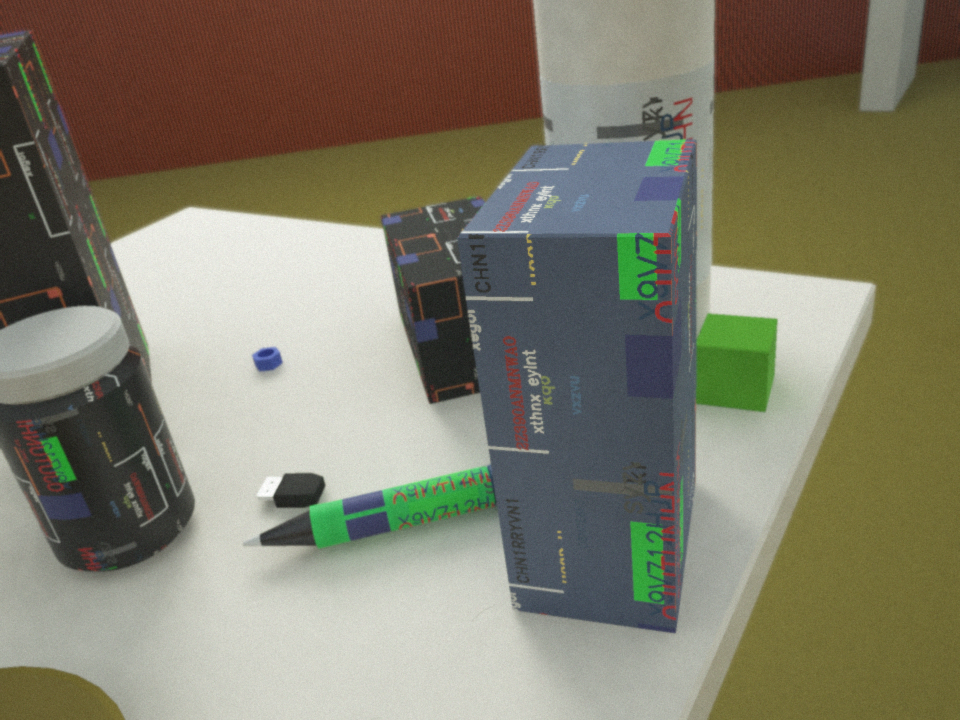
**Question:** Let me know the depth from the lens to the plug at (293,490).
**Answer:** The camera is 393 millimetres from the plug at (293,490).

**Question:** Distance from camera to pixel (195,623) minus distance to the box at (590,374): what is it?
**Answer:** That's about 82 millimetres.

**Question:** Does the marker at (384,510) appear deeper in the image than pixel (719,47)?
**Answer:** No.

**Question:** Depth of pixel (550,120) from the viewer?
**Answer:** About 427 millimetres.

